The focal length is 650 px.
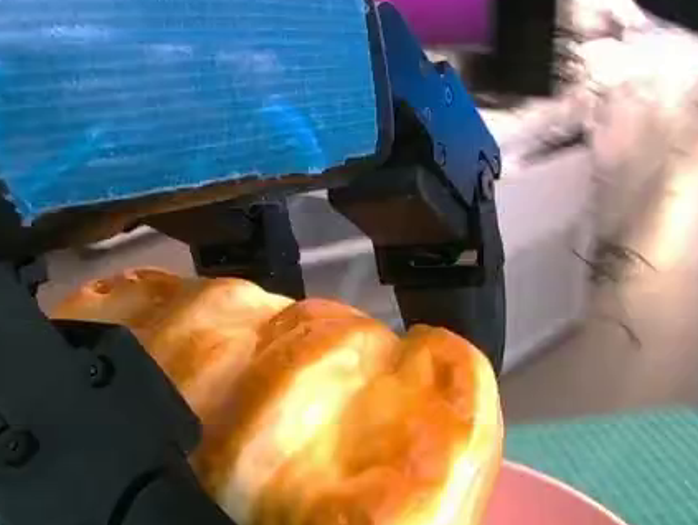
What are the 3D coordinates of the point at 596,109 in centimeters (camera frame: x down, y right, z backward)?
(-49.6, 80.6, -207.6)

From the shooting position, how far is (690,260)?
2.54m

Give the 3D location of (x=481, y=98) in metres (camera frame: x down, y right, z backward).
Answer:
(-0.434, 0.350, -1.704)

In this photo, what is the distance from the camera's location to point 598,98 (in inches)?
82.00

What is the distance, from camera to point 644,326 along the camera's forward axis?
2001mm

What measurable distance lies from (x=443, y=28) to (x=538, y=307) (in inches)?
31.62

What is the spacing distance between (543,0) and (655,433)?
1.46 metres

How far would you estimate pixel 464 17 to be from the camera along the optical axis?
1.63 m

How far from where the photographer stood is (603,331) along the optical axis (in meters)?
1.98

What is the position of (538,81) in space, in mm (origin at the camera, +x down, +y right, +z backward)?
(-487, 512, -1729)

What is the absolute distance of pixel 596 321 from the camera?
2.05 m

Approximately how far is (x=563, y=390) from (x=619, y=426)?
1259 mm

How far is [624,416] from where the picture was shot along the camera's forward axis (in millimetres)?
485

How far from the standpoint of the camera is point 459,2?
5.328 ft

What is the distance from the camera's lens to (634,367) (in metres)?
1.76
